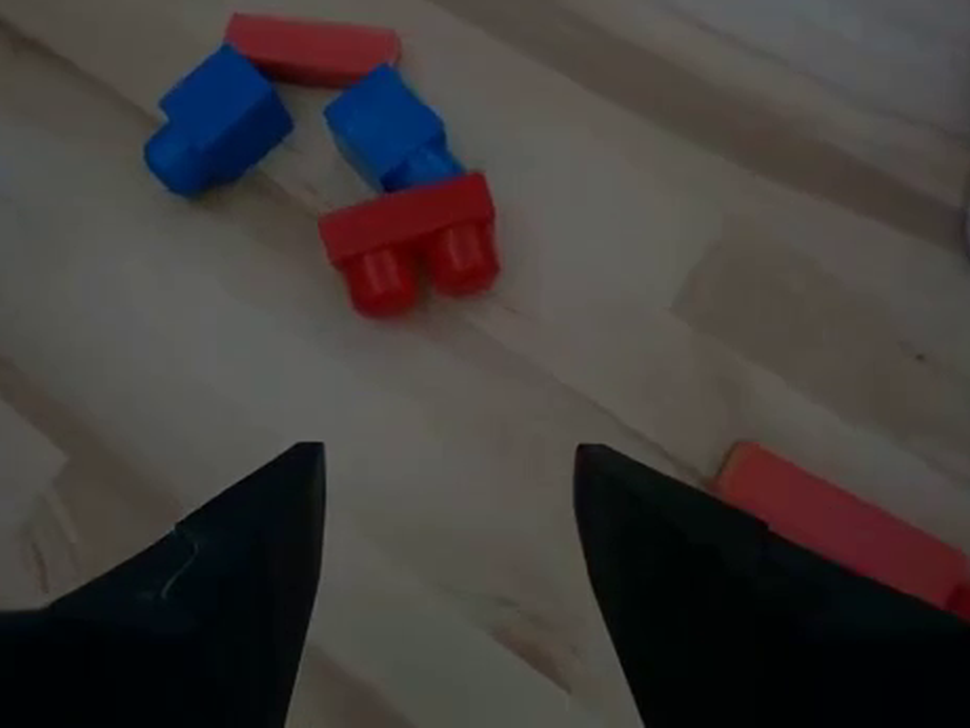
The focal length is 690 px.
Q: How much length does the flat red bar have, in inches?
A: 2.9 in
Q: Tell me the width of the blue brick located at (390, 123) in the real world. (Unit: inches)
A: 1.4 in
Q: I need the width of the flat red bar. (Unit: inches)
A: 1.1 in
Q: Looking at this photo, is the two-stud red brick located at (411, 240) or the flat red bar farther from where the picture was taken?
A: the flat red bar
